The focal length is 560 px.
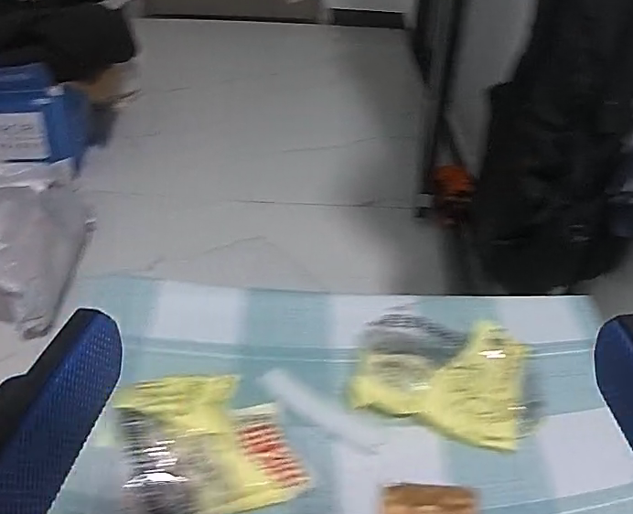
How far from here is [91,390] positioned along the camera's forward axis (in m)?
0.097

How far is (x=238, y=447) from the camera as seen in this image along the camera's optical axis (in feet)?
1.101

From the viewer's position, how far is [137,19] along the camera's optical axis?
2.372 meters

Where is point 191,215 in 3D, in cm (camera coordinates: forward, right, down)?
(126.6, -28.5, -9.0)

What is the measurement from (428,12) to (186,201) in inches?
53.24

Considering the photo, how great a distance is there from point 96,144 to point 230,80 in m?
0.578

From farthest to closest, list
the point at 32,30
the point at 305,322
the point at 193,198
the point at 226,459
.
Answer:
the point at 193,198 > the point at 32,30 > the point at 305,322 > the point at 226,459

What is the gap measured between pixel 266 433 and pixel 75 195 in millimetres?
959

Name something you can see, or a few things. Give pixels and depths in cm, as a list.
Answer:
- small white scrap (324, 412): 38.9 cm
- blue box (17, 115): 118.2 cm
- black coat (566, 124): 53.7 cm

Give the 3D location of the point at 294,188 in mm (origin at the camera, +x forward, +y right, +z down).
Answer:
(1366, -55, -165)

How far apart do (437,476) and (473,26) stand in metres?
1.162

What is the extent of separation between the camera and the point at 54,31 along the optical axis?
3.515 feet

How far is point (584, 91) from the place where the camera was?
50.6 centimetres

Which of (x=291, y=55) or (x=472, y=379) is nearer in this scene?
(x=472, y=379)

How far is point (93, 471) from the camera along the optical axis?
1.127ft

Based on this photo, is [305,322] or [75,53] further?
[75,53]

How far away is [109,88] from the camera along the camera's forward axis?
1296mm

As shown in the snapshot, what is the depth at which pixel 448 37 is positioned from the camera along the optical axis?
3.227 ft
